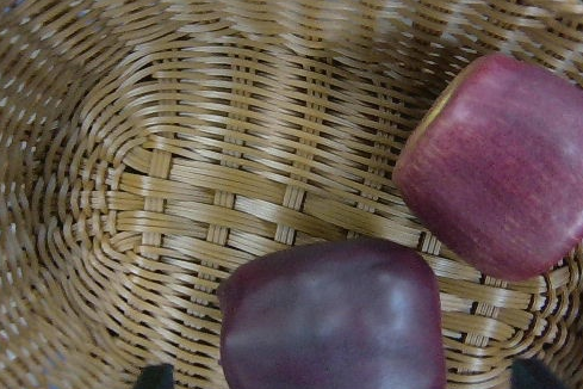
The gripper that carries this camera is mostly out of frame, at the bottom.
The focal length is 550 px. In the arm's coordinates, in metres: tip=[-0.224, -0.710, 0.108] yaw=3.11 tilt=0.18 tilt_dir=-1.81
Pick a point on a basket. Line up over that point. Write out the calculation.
Basket: pixel (174, 85)
Where the gripper would land: (327, 341)
Gap right in the image ≈ -0.062 m
Gap up in the image ≈ 0.105 m
Image right, in the arm's axes = (cos(yaw), sin(yaw)) = (cos(3.11), sin(3.11)) = (-1.000, 0.032)
Image up, in the arm's axes = (-sin(yaw), cos(yaw)) = (-0.032, -1.000)
Move = gap right × image right + gap up × image up = -0.062 × (-1.000, 0.032) + 0.105 × (-0.032, -1.000) = (0.059, -0.107) m
New position = tip + move = (-0.224, -0.710) + (0.059, -0.107) = (-0.165, -0.817) m
Length of the move = √(0.059² + (-0.107)²) = 0.122 m
Lined up to begin with (within 0.02 m)? 0.122 ≥ 0.02, so no
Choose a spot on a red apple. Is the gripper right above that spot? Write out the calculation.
Red apple: pixel (512, 167)
Where the gripper would land: (327, 341)
Gap right in the image ≈ 0.060 m
Gap up in the image ≈ 0.060 m
Image right, in the arm's axes = (cos(yaw), sin(yaw)) = (cos(3.11), sin(3.11)) = (-1.000, 0.032)
Image up, in the arm's axes = (-sin(yaw), cos(yaw)) = (-0.032, -1.000)
Move = gap right × image right + gap up × image up = 0.060 × (-1.000, 0.032) + 0.060 × (-0.032, -1.000) = (-0.062, -0.058) m
New position = tip + move = (-0.224, -0.710) + (-0.062, -0.058) = (-0.286, -0.768) m
Length of the move = √((-0.062)² + (-0.058)²) = 0.085 m
Lined up (within 0.02 m)? 0.085 ≥ 0.02, so no
